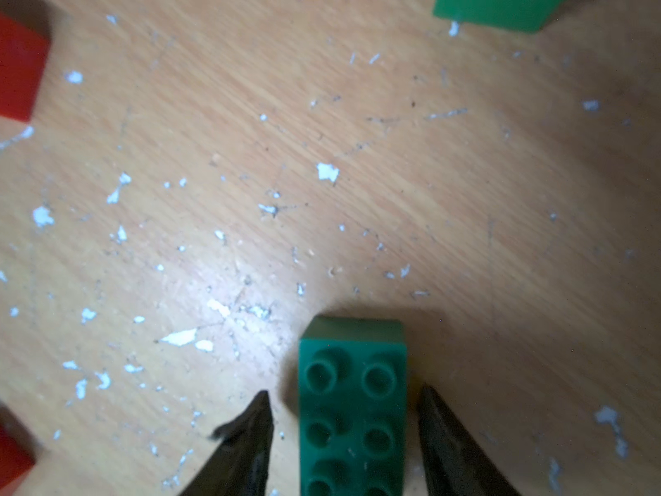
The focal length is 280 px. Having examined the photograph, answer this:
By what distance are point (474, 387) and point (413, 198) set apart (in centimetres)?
6.2

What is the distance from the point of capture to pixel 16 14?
0.353 feet

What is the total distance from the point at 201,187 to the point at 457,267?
0.09 meters

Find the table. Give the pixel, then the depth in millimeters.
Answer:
[538, 214], 84 millimeters

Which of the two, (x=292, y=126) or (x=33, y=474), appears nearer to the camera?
(x=292, y=126)

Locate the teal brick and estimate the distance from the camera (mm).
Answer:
(352,408), 81 mm

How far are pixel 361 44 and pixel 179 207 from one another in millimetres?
82

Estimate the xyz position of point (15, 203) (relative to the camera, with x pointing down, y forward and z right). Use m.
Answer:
(-0.017, 0.115, -0.126)

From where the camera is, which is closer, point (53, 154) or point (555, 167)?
point (555, 167)

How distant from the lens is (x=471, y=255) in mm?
88

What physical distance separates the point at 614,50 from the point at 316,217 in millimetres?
99

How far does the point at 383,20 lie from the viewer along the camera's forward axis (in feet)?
0.28

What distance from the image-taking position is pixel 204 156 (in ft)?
0.33

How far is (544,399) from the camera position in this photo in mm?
88

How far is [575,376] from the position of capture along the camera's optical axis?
0.09 m

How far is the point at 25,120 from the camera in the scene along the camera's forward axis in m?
0.11

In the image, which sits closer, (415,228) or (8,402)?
(415,228)

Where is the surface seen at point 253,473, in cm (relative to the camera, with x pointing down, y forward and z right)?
(6.3, 8.4, -2.3)

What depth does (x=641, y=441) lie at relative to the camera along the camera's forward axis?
8.5 centimetres
